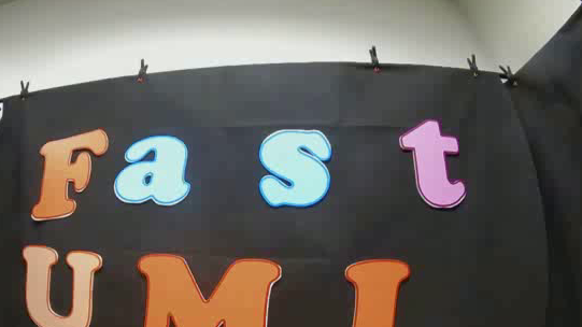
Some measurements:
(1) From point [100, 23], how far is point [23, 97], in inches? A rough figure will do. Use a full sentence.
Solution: Taking depth into account, point [100, 23] and point [23, 97] are 27 inches apart.
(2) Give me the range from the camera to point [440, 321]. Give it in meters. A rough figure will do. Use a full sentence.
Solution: The estimated depth of point [440, 321] from the camera is 0.70 meters.
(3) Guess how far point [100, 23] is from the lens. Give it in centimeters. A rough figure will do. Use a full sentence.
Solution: The distance from the camera to point [100, 23] is 153 centimeters.
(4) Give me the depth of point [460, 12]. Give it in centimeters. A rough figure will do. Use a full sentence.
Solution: Point [460, 12] has a depth from the camera of 183 centimeters.
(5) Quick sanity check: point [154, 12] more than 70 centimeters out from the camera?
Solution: yes
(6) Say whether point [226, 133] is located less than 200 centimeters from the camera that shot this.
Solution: yes
